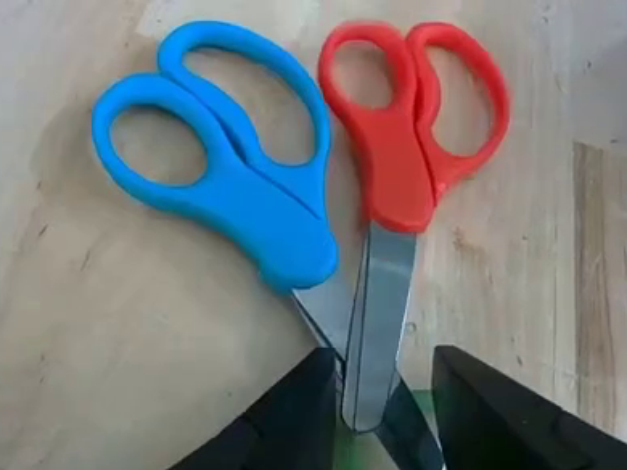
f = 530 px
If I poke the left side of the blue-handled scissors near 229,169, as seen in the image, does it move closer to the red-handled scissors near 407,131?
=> Yes
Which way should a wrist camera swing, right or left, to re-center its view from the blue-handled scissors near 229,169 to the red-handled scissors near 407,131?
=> Right
